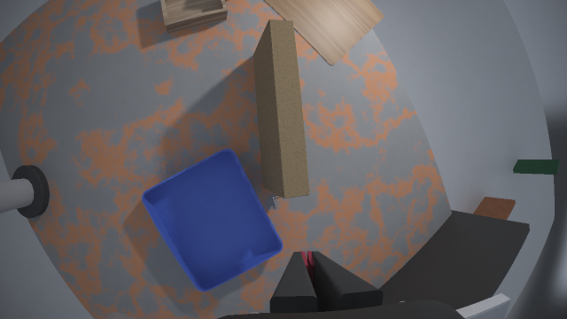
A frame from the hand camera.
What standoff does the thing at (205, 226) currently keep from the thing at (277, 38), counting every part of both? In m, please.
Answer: 0.018 meters
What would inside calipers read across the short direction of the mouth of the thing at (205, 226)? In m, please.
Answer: 0.147 meters
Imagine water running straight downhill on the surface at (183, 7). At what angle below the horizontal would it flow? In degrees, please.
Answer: 0°
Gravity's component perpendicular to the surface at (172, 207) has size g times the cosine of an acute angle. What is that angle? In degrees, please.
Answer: 0°
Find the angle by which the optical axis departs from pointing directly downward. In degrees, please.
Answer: 16°
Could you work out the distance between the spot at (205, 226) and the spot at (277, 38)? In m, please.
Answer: 0.286 meters
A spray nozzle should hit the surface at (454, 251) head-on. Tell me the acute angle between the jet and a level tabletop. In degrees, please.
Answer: 0°
